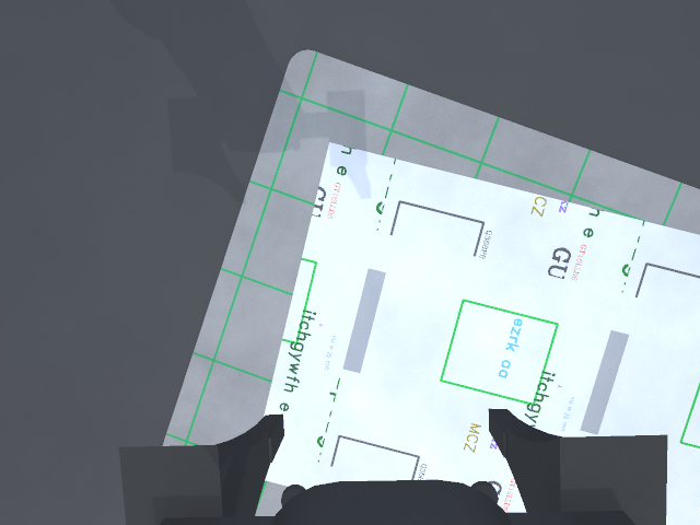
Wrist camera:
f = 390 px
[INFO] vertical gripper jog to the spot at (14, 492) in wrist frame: Down: 4.3 inches.
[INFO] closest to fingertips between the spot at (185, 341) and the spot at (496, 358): The spot at (496, 358).
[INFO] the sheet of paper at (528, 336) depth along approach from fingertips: 4.4 inches.
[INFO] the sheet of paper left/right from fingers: Right: 3.4 inches.
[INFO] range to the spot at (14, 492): 10.0 inches.
